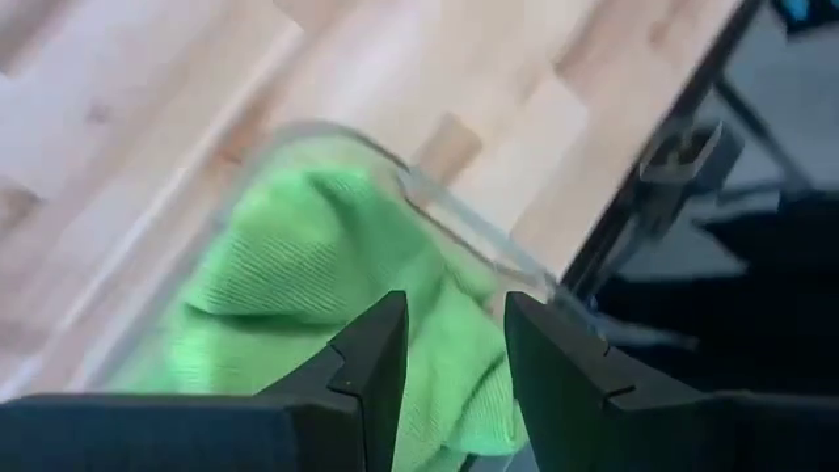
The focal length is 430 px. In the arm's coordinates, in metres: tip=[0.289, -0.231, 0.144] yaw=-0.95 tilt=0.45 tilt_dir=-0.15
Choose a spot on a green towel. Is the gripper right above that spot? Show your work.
Green towel: pixel (324, 244)
Spot straight below the gripper: (384, 275)
Gap right in the picture: about -0.027 m
Gap up in the picture: about 0.016 m
Picture right, in the arm's axes = (cos(yaw), sin(yaw)) = (cos(-0.95), sin(-0.95)) = (0.582, -0.813)
Picture up, in the arm's axes = (-sin(yaw), cos(yaw)) = (0.813, 0.582)
Move = gap right * picture right + gap up * picture up = -0.027 * (0.582, -0.813) + 0.016 * (0.813, 0.582) = (-0.003, 0.031) m
Target = tip + move = (0.289, -0.231) + (-0.003, 0.031) = (0.286, -0.200) m
Length of the move = sqrt((-0.003)^2 + 0.031^2) = 0.031 m
Lined up (within 0.02 m)? 0.031 >= 0.02, so no
